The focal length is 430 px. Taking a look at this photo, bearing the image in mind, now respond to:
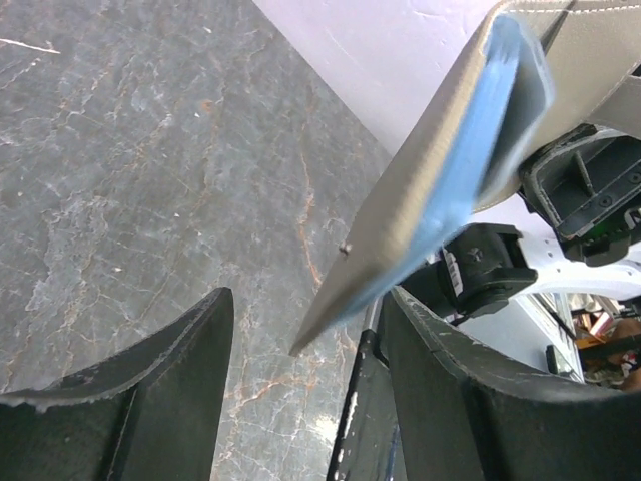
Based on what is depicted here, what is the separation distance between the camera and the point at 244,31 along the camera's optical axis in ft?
1.817

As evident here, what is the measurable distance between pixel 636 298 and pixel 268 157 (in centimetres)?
46.8

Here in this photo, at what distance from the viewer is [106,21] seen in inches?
15.34

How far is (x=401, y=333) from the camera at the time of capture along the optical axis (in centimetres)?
11.8

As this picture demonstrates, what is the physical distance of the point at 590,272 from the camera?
1.503 ft

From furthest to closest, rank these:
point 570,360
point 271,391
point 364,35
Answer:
point 570,360 → point 364,35 → point 271,391

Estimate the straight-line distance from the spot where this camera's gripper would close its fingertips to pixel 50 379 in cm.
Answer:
18.2

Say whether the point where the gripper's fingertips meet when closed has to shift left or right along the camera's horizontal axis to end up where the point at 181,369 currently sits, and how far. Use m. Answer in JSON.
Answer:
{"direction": "left", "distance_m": 0.025}

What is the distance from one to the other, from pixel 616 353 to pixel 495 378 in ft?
12.796

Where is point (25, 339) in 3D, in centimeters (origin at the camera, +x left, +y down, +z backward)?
(16.6, 5.5, -23.8)

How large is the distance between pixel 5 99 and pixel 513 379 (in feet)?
1.151

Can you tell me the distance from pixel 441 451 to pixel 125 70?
1.327ft

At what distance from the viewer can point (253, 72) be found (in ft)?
1.729

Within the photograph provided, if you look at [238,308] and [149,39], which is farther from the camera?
[149,39]

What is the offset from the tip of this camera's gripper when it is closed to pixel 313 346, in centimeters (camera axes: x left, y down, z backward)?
(0.2, 7.7, -24.5)

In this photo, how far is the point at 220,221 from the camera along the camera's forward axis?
381 mm

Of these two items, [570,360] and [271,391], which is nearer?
[271,391]

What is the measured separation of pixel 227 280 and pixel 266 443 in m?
0.129

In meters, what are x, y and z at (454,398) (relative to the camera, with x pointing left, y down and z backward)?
(-0.023, 0.027, -0.073)

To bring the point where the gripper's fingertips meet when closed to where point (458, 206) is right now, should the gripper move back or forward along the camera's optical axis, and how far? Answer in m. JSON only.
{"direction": "back", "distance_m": 0.047}

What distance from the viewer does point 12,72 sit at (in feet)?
0.988

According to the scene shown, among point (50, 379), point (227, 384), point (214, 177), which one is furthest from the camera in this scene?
point (214, 177)

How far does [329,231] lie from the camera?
0.489 meters

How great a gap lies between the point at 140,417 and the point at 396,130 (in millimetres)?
687

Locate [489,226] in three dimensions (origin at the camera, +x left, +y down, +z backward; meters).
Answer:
(-0.173, -0.014, -0.447)

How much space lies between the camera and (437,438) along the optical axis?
0.084m

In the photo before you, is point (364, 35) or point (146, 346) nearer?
point (146, 346)
